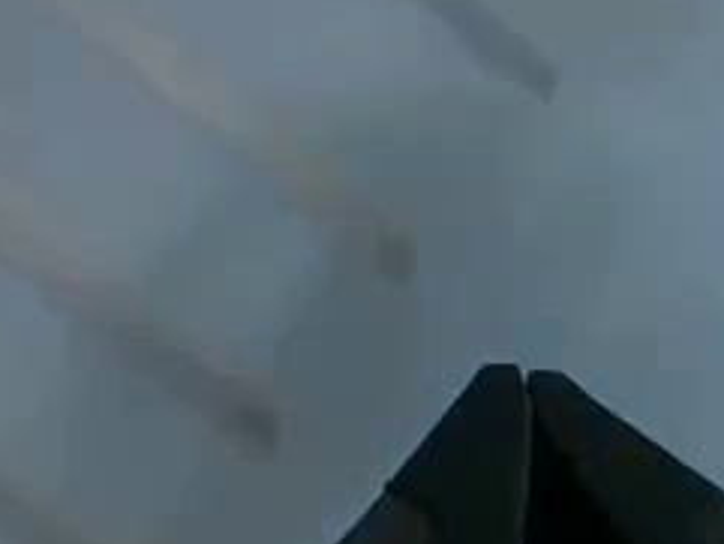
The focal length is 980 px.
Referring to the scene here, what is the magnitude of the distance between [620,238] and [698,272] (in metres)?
0.013

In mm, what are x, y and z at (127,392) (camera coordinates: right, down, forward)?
(-34, 18, 149)

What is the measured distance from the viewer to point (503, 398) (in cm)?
9.6

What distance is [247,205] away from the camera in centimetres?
14.6

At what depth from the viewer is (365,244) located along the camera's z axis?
14.6 centimetres

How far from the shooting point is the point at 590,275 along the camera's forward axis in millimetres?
145

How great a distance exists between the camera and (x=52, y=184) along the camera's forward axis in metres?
0.147

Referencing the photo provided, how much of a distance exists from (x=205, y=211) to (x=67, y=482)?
1.79 inches

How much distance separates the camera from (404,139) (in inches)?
5.70

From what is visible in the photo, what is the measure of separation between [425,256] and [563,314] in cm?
2.3

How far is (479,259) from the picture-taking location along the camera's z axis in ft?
0.478

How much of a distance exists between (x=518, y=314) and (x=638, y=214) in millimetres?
24

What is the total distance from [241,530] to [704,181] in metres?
0.087

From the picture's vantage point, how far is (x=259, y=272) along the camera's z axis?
0.147 m

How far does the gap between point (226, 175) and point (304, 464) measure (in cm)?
4.5

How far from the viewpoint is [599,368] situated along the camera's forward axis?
0.480 ft

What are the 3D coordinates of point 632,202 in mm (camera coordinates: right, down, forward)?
(41, -10, 144)

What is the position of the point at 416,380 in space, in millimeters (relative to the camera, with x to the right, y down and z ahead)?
(9, 16, 148)
